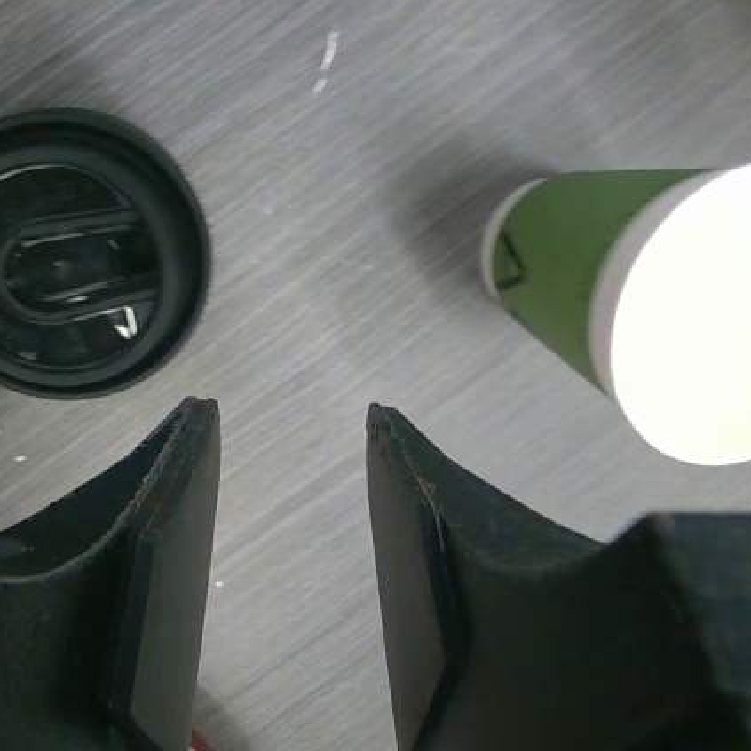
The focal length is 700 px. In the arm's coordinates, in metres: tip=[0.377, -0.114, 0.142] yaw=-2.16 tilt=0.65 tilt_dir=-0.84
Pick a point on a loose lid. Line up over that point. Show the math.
Loose lid: pixel (63, 274)
Where the gripper would land: (233, 293)
Offset right in the image ≈ -0.056 m
Offset up in the image ≈ 0.018 m
Image right, in the arm's axes = (cos(yaw), sin(yaw)) = (cos(-2.16), sin(-2.16)) = (-0.556, -0.831)
Image up, in the arm's axes = (-sin(yaw), cos(yaw)) = (0.831, -0.556)
Move = offset right × image right + offset up × image up = -0.056 × (-0.556, -0.831) + 0.018 × (0.831, -0.556) = (0.046, 0.037) m
New position = tip + move = (0.377, -0.114) + (0.046, 0.037) = (0.423, -0.077) m
Distance to move = √(0.046² + 0.037²) = 0.059 m
Already lined up (within 0.02 m)? 0.059 ≥ 0.02, so no
